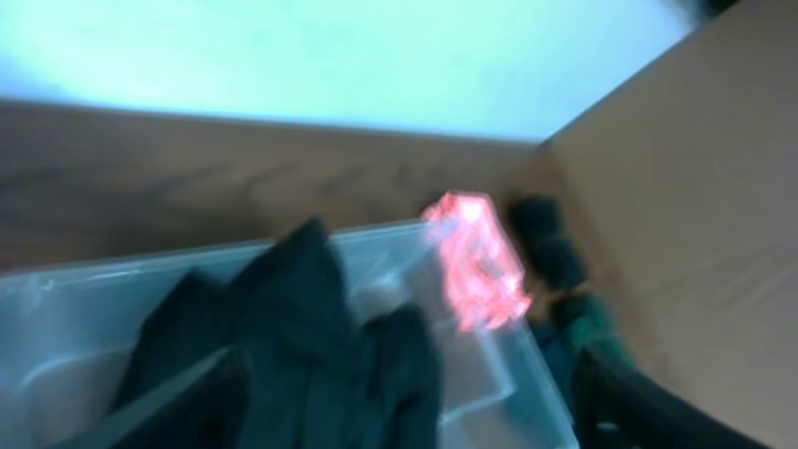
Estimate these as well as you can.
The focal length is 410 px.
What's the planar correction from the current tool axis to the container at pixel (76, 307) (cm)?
Left by 20 centimeters, down by 8 centimeters.
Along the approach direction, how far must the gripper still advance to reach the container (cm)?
13 centimeters.
